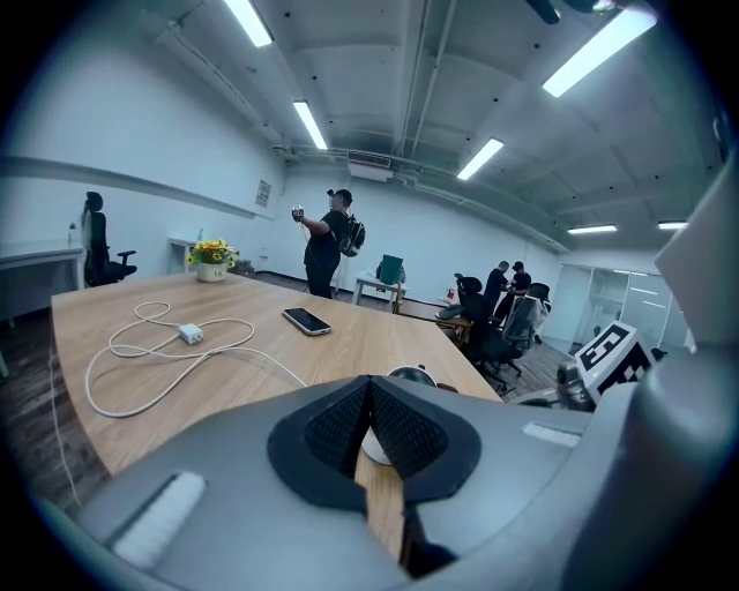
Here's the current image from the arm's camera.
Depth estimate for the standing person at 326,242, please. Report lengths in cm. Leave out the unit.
173.6

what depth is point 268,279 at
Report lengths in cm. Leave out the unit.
361.8

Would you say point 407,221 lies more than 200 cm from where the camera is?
yes

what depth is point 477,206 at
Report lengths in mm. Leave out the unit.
3317

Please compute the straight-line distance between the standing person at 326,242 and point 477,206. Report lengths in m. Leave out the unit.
3.600

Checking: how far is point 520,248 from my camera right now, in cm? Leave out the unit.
379.2

